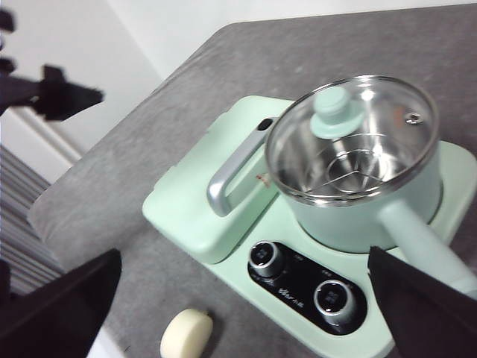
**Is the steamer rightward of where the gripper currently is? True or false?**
true

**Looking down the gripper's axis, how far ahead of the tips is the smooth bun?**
17.8cm

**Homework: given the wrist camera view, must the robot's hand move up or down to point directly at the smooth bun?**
down

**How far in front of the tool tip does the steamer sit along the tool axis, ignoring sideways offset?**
22.8cm

